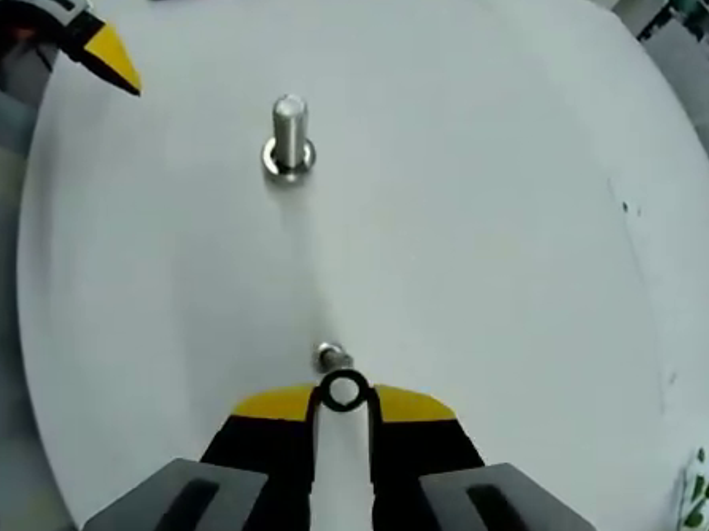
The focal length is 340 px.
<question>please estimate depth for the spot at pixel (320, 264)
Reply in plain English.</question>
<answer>From the viewpoint of this photo, the spot at pixel (320, 264) is 214 mm away.</answer>
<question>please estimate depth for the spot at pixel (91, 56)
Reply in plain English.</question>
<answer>From the viewpoint of this photo, the spot at pixel (91, 56) is 117 mm away.</answer>
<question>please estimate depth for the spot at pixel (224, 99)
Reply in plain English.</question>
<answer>From the viewpoint of this photo, the spot at pixel (224, 99) is 231 mm away.</answer>
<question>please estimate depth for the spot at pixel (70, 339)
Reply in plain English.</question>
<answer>From the viewpoint of this photo, the spot at pixel (70, 339) is 169 mm away.</answer>
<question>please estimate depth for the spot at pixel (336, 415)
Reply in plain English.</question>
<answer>From the viewpoint of this photo, the spot at pixel (336, 415) is 193 mm away.</answer>
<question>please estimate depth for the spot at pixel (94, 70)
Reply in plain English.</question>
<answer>From the viewpoint of this photo, the spot at pixel (94, 70) is 127 mm away.</answer>
